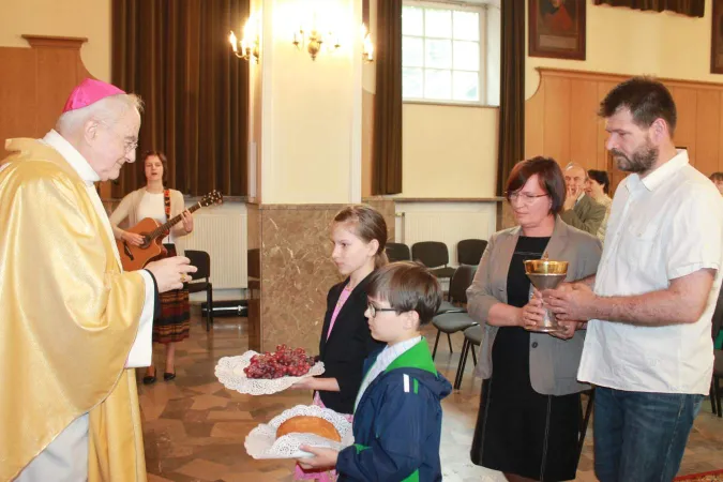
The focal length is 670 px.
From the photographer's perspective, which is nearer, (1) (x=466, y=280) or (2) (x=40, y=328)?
(2) (x=40, y=328)

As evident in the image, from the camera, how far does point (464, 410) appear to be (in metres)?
5.11

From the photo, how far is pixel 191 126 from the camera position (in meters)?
8.79

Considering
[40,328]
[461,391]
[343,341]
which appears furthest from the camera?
[461,391]

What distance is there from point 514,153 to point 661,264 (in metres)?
8.24

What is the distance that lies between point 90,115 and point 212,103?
678 centimetres

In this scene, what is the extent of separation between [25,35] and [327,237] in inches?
191

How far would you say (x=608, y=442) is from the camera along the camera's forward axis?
2428 millimetres

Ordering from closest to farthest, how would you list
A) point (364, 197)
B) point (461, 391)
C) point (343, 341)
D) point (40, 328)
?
point (40, 328), point (343, 341), point (461, 391), point (364, 197)

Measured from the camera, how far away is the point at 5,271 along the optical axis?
1.98 metres

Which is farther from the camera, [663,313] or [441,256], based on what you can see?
[441,256]

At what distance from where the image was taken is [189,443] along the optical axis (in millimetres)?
4383

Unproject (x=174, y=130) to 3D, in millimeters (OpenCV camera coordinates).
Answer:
(-2409, -1425, 8672)

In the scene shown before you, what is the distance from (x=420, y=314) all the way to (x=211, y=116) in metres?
7.35

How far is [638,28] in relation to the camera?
10891 mm

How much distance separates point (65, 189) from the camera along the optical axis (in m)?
2.07

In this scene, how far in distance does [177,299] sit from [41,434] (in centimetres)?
380

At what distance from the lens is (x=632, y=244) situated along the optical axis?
7.54ft

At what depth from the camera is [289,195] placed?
6254mm

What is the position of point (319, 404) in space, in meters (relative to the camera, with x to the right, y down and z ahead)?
(-0.17, 0.67, 2.77)

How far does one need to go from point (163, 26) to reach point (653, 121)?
7.60 m

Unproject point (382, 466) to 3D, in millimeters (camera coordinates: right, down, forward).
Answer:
(59, 618, 1851)
